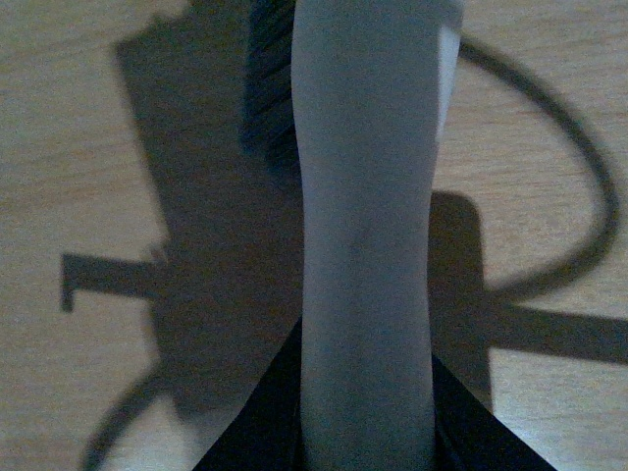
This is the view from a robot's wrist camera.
range to the brush at (367, 246)	67 millimetres.
camera range gap pixel (525, 29) over pixel (434, 389)	36 millimetres.
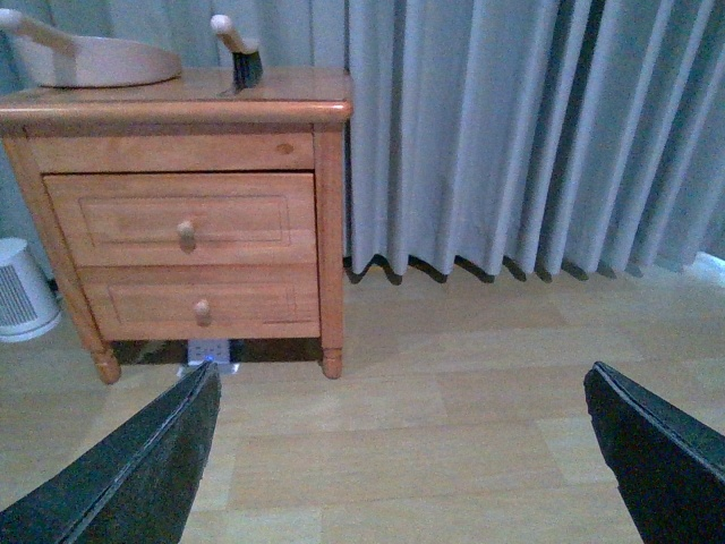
range to pixel (93, 405)	825 millimetres.
